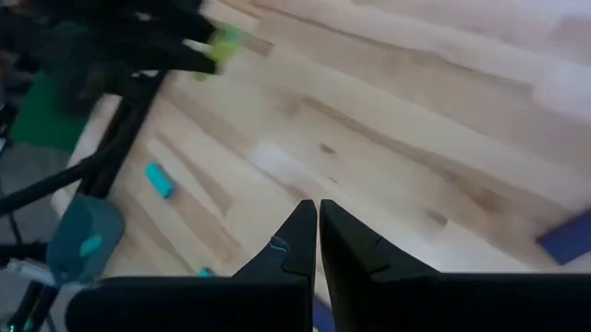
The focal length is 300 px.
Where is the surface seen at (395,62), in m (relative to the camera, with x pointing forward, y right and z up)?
(0.347, 0.118, 0.118)

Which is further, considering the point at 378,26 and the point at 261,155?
the point at 261,155

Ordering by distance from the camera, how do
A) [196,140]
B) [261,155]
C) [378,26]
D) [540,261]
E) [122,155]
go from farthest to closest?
[122,155] → [196,140] → [261,155] → [378,26] → [540,261]

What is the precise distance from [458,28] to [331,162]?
19.9cm

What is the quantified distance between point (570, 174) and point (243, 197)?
0.354 meters

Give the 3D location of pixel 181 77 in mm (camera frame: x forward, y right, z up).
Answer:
(541, -203, 158)

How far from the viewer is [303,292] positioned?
34mm

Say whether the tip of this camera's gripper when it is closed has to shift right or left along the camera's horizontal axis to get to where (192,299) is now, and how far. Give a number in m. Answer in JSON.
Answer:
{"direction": "left", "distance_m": 0.022}

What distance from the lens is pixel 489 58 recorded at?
29.8 cm

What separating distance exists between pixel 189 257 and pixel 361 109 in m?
0.333

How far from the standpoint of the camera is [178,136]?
0.516 meters

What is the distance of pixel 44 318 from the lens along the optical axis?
0.637 meters

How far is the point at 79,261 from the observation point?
0.573 meters

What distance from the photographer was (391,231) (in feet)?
1.045

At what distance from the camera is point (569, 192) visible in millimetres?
252

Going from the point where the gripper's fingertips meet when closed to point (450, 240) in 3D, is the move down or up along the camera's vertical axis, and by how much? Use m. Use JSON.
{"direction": "down", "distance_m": 0.055}

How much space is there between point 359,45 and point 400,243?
0.787ft

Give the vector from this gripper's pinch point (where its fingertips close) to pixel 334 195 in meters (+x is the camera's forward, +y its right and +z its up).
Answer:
(0.248, 0.038, -0.018)

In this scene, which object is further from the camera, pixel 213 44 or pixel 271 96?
pixel 271 96

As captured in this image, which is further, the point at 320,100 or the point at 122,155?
the point at 122,155

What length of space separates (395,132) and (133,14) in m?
0.273

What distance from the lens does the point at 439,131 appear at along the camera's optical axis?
31.2 centimetres

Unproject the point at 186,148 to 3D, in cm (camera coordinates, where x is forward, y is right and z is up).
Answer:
(50.0, -17.8, 2.6)

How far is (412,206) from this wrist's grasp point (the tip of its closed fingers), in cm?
23.4

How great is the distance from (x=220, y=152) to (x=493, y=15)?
1.241 ft

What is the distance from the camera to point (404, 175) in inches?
12.67

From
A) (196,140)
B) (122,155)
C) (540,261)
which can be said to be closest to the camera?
(540,261)
